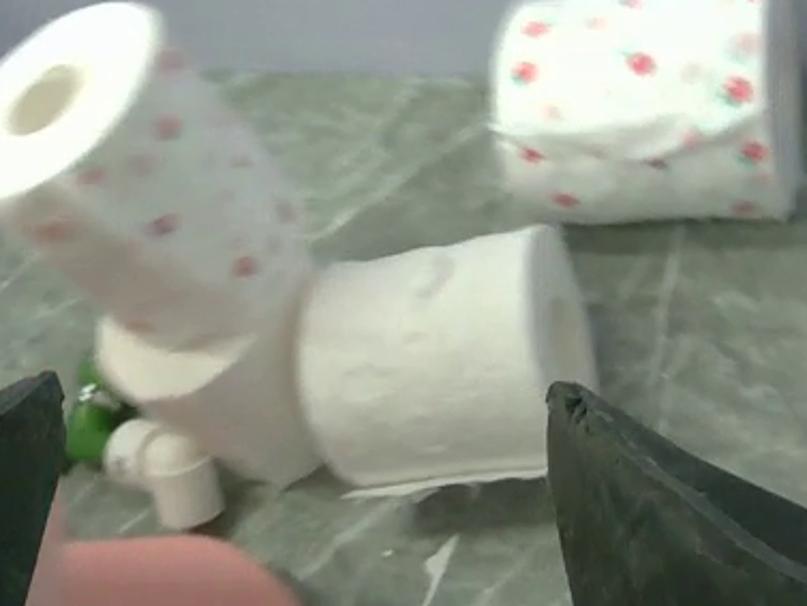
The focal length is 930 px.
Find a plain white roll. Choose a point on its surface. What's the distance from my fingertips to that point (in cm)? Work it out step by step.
Where the fingertips would meet: at (297, 399), depth ≈ 14.9 cm
Plain white roll: at (446, 328), depth ≈ 36.4 cm
Forward = object depth - fingertip depth = 36.4 - 14.9 = 21.5 cm
Right of the fingertips ≈ 5.0 cm
Down from the fingertips ≈ -0.1 cm
Total distance = √(forward² + right² + down²) = √(21.5² + 5.0² + (-0.1)²) = 22.1 cm
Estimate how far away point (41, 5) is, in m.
0.79
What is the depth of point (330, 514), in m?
0.46
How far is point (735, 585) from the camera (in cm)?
7.8
